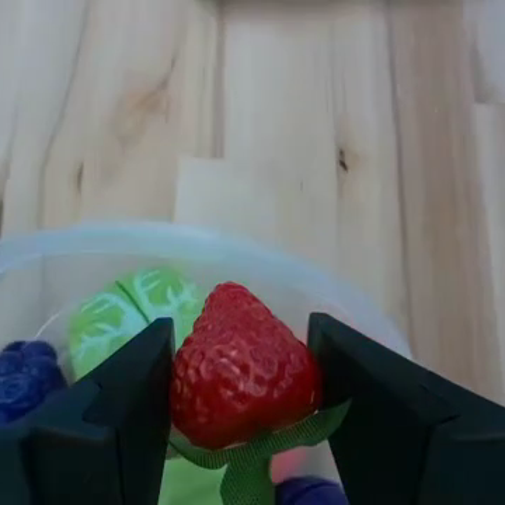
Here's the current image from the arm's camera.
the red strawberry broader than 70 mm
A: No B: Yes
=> A
